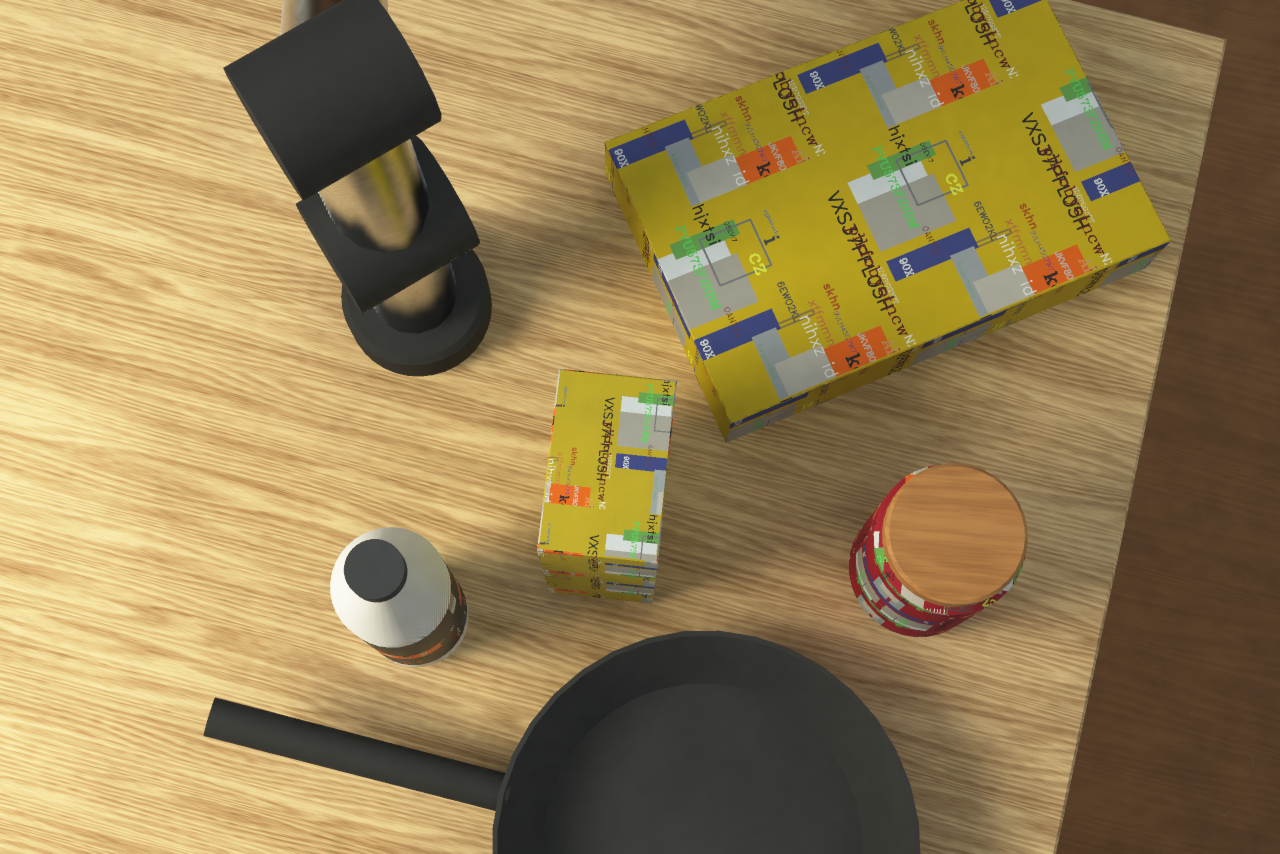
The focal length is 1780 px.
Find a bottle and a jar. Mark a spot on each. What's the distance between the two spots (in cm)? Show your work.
Bottle: at (400, 597), depth ≈ 90.2 cm
Jar: at (938, 550), depth ≈ 94.3 cm
Gap across the image ≈ 28.0 cm
Depth gap = 94.3 - 90.2 = 4.1 cm
Straight-line distance = √(gap across the image² + depth gap²) = √(28.0² + 4.1²) = 28.3 cm
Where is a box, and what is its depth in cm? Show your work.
Location: (606, 485)
Opposite edges: (546, 479), (664, 492)
Size in pixels = √((664 - 546)² + (492 - 479)²) = 119 px
True size ≈ 6.1 cm
Depth = focal length × true size / size in pixels = 1780 × 6.1 / 119 = 91.2 cm
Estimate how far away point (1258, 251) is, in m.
1.860
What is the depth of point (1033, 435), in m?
1.097
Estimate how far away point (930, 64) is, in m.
1.092
